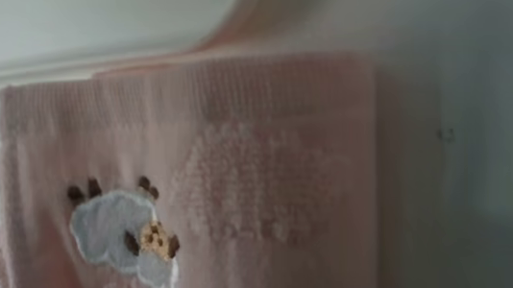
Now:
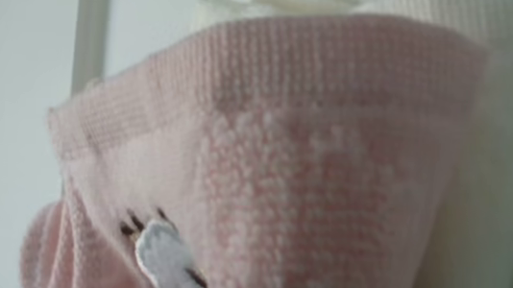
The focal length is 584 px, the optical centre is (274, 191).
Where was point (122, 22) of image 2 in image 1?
out of view
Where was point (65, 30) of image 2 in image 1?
out of view
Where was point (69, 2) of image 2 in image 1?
out of view
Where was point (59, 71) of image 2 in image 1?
out of view
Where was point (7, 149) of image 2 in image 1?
out of view
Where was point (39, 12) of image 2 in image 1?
out of view
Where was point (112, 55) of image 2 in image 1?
out of view
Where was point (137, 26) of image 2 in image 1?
out of view
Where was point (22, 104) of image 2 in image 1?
out of view
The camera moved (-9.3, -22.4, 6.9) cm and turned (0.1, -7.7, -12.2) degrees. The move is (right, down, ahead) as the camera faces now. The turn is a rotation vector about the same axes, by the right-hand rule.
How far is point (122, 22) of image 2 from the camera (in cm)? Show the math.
Match in image 1: out of view, so can't triangulate
Estimated depth ≈ 28.3 cm
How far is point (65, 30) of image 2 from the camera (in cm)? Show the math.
Match in image 1: out of view, so can't triangulate
Estimated depth ≈ 32.0 cm
